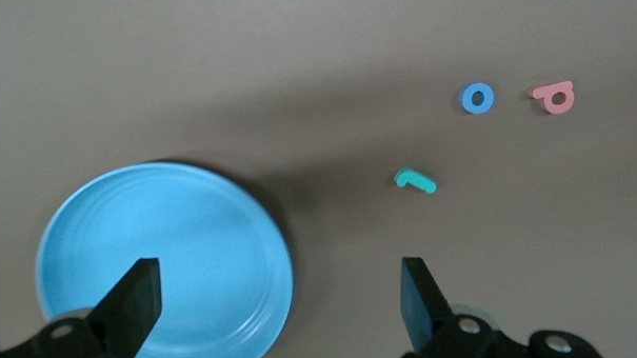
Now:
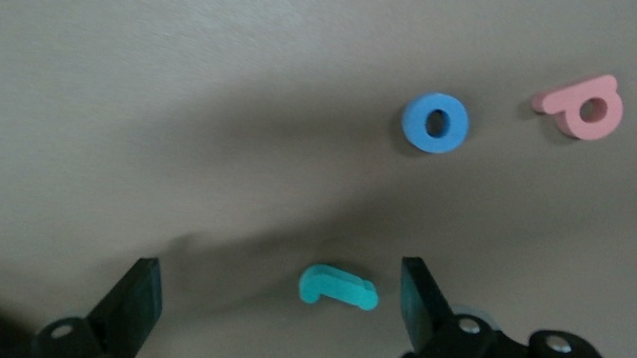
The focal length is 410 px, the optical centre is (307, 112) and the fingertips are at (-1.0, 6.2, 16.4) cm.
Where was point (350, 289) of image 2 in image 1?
[422, 181]
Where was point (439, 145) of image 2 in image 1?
[477, 110]
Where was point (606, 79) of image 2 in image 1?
[567, 82]
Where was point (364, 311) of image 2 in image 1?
[429, 193]
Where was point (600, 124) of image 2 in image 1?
[562, 106]
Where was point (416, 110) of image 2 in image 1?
[467, 90]
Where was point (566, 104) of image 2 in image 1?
[545, 94]
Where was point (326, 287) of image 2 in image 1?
[410, 178]
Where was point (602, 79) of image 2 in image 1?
[565, 82]
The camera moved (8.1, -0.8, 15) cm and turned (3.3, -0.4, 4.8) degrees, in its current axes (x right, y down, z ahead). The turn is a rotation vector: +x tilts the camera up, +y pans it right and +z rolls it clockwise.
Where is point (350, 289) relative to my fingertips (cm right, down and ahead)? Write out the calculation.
Same point in image 1: (422, 181)
Lens distortion: small
Without the rotation = (422, 181) rotated by (-3.3, 0.4, -4.8) degrees = (433, 196)
Parallax in y = 196 - 289 = -93 px
Pixels from centre = 196 - 112 = 84 px
Depth = (focal length * move down - pixels from centre * move ahead) / parallax = (410 * (-0.8) - 84 * 15) / (-93) = (-328 - 1260) / (-93) = -1588 / (-93) = 17.1 cm
Right of the camera = (x - centre x) * depth / focal length = (350 - 307) * 17.1 / 410 = 1.8 cm
Down from the camera = (y - centre y) * depth / focal length = (289 - 112) * 17.1 / 410 = 7.4 cm
Offset = (right, down, depth) - fingertips = (1.8, 7.4, 17.1) - (-1.0, 6.2, 16.4) = (2.8, 1.2, 0.7) cm
Would the fingertips close on that exact spot? maybe
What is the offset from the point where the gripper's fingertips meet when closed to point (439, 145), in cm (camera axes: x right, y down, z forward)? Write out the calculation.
Same point in image 1: (477, 110)
Lens distortion: small
Without the rotation = (477, 110) rotated by (-3.3, 0.4, -4.8) degrees = (481, 119)
Parallax in x = 481 - 439 = 42 px
Pixels from centre = 481 - 307 = 174 px
Depth = (focal length * move right - pixels from centre * move ahead) / parallax = (410 * 8.1 - 174 * 15) / 42 = (3321 - 2610) / 42 = 711 / 42 = 16.9 cm
Right of the camera = (x - centre x) * depth / focal length = (439 - 307) * 16.9 / 410 = 5.4 cm
Down from the camera = (y - centre y) * depth / focal length = (145 - 112) * 16.9 / 410 = 1.4 cm
Offset = (right, down, depth) - fingertips = (5.4, 1.4, 16.9) - (-1.0, 6.2, 16.4) = (6.4, -4.8, 0.5) cm
Would the fingertips close on that exact spot? no
